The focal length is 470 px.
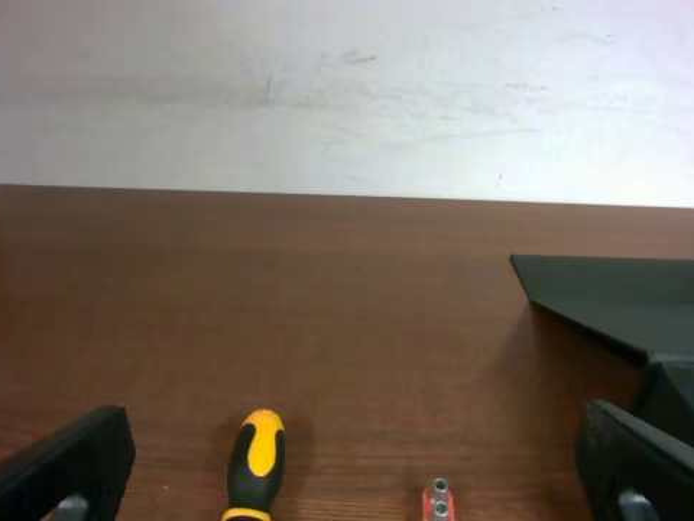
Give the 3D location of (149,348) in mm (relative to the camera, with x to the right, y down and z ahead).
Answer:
(-154, 69, 369)

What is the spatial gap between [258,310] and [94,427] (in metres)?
0.331

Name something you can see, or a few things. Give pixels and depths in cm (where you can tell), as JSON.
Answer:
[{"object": "orange bit holder", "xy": [438, 501]}, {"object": "white wall", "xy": [370, 87], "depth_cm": 55.8}, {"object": "yellow-black screwdriver", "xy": [252, 459], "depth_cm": 24.7}]

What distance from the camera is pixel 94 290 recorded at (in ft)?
1.432

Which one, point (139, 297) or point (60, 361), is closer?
point (60, 361)

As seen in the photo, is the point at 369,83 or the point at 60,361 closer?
the point at 60,361

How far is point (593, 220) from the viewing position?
22.37 inches

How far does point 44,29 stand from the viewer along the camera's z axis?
1.821 feet

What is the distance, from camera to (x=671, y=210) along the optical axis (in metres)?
0.596

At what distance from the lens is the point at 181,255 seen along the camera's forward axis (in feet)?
1.612

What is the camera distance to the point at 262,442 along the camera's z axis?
0.844 feet

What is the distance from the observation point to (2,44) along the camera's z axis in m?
0.568

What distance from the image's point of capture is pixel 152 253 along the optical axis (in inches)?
19.45

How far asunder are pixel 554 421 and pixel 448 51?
16.31 inches

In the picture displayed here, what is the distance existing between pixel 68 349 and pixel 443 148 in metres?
0.455

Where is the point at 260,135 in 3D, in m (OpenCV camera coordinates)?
(-0.109, -0.158, 0.596)

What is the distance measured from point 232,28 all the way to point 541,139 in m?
0.391

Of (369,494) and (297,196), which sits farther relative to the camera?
(297,196)
